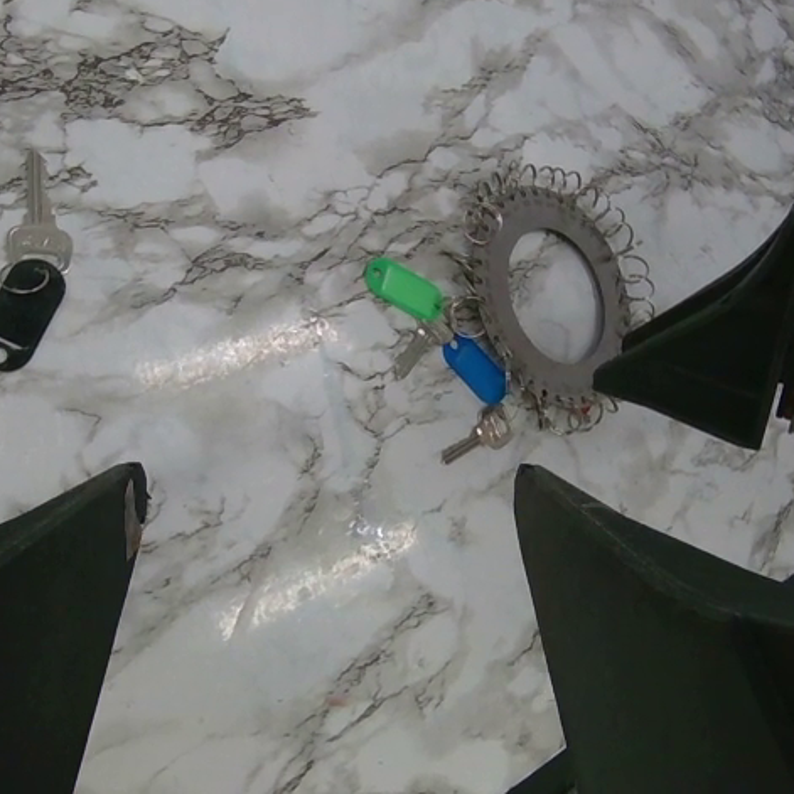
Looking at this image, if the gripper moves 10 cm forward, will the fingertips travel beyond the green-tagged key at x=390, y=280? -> No
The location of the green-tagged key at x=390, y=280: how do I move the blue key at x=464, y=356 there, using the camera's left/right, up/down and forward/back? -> Left: 4.2 cm, up: 3.9 cm and back: 1.8 cm
